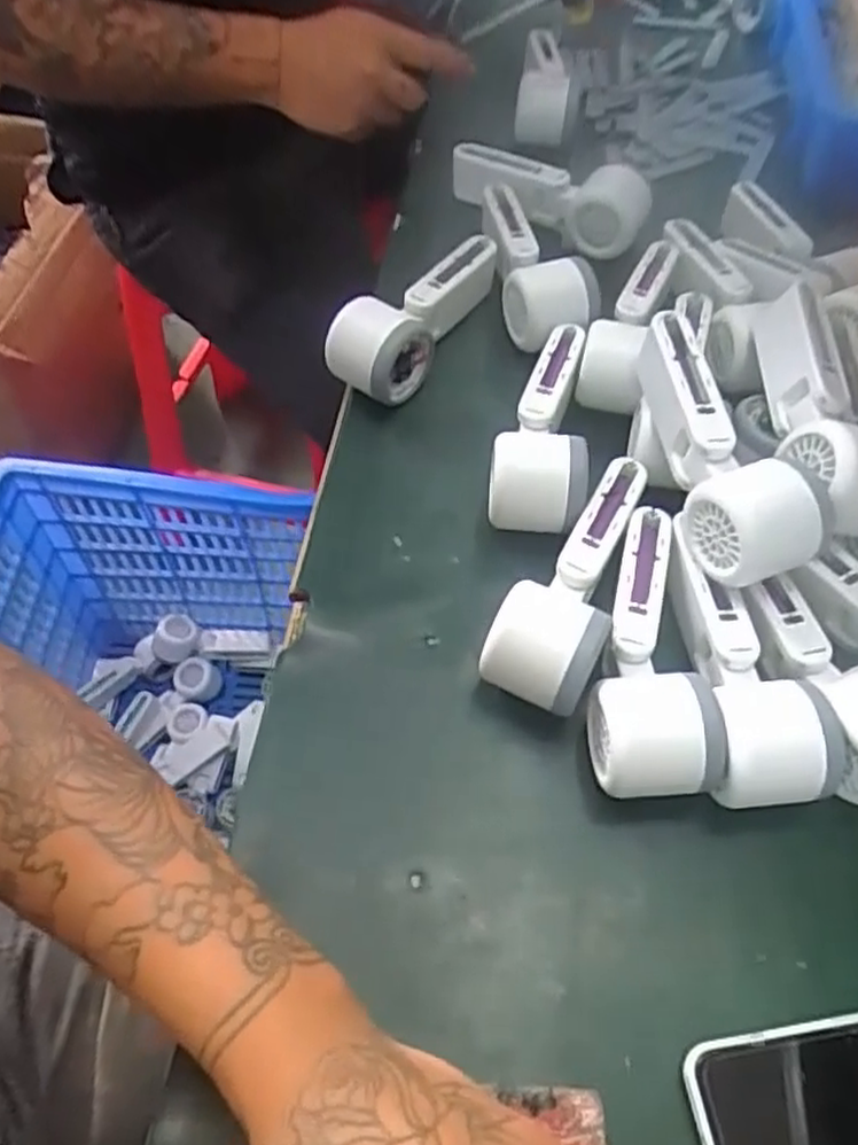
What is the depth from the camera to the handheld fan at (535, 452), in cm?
52.1
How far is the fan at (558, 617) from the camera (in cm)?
45.3
